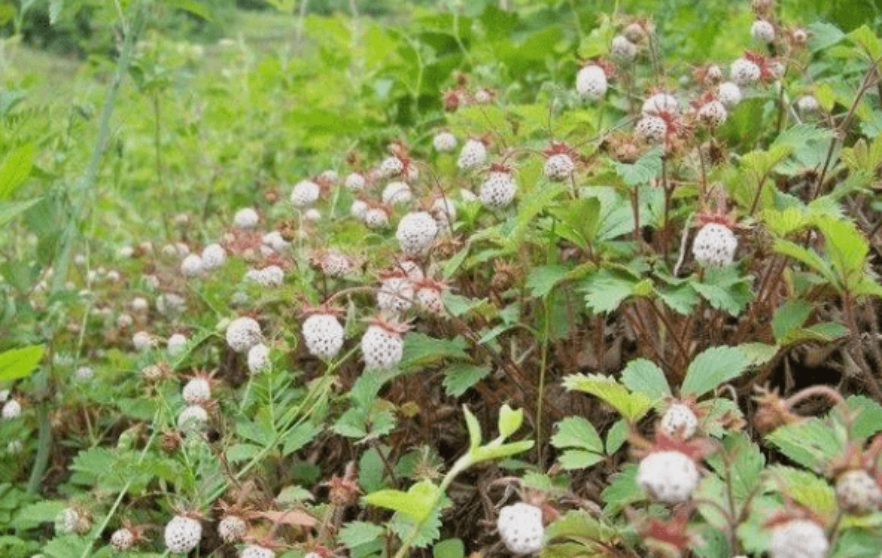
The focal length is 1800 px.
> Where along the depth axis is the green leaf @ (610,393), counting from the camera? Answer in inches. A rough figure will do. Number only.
19
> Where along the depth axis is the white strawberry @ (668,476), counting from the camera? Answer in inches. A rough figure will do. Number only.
16
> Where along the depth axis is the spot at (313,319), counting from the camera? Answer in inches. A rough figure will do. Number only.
21
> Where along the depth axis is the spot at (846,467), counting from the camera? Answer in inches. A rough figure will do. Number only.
15
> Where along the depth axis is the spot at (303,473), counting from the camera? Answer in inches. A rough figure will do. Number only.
25
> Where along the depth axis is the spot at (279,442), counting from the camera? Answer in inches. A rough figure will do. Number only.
23
